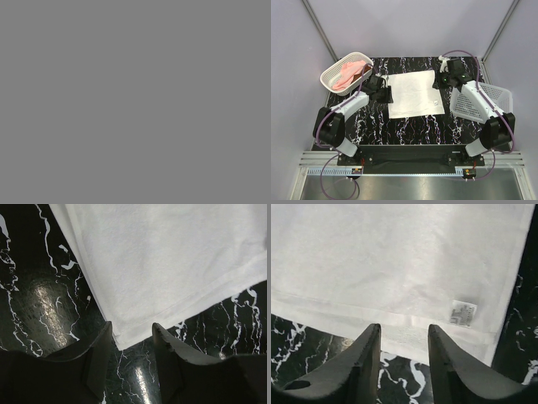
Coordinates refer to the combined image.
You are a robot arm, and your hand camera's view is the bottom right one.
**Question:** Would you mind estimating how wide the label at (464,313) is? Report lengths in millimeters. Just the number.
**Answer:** 24

